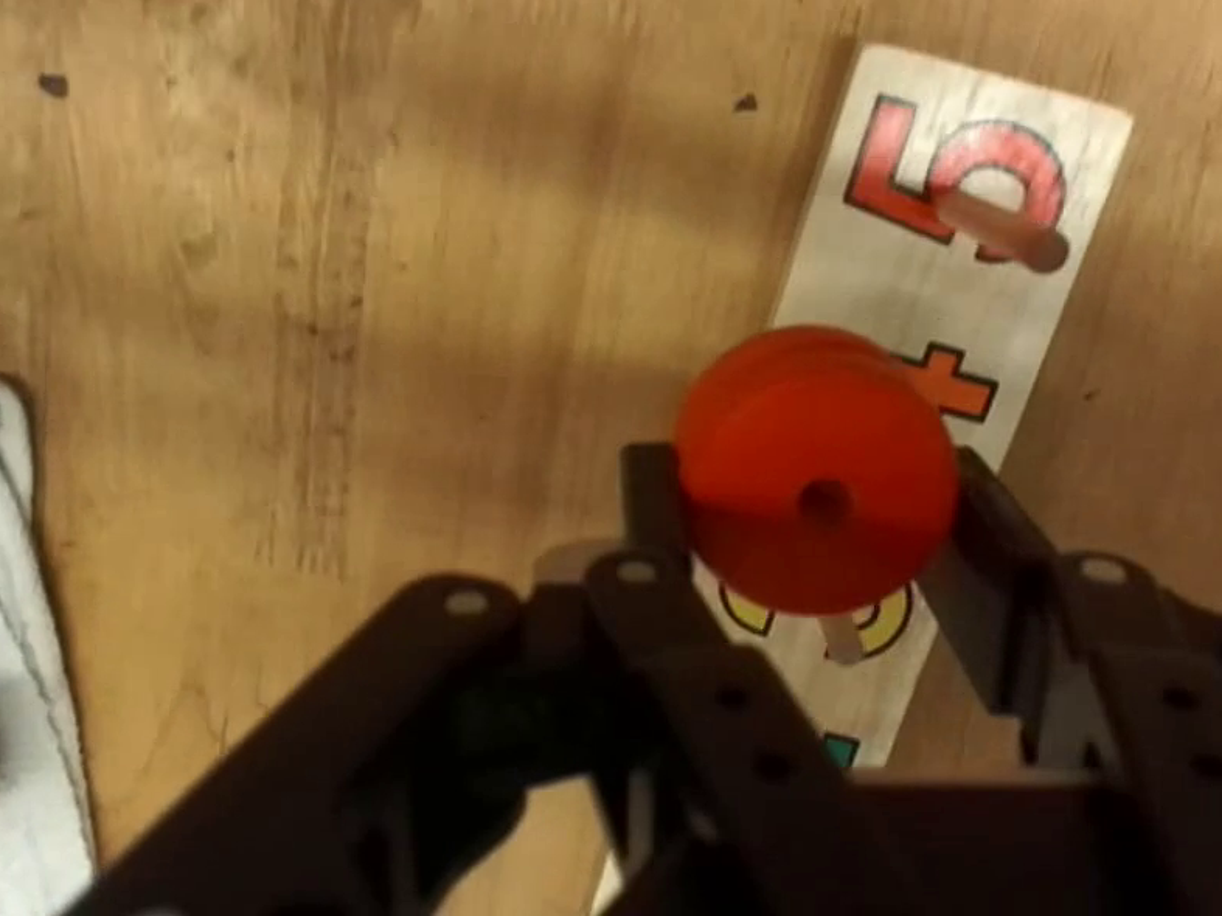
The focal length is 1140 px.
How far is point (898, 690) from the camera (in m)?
0.26
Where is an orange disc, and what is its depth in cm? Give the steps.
Position in the image: (815, 472)
Endpoints: (683, 496), (952, 448)
Size in pixels = sqrt((952 - 683)^2 + (496 - 448)^2) = 273 px
Actual size ≈ 3.5 cm
Distance = focal length * actual size / size in pixels = 1140 * 3.5 / 273 = 14.6 cm
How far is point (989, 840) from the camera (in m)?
0.09
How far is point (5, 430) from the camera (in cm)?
25.3
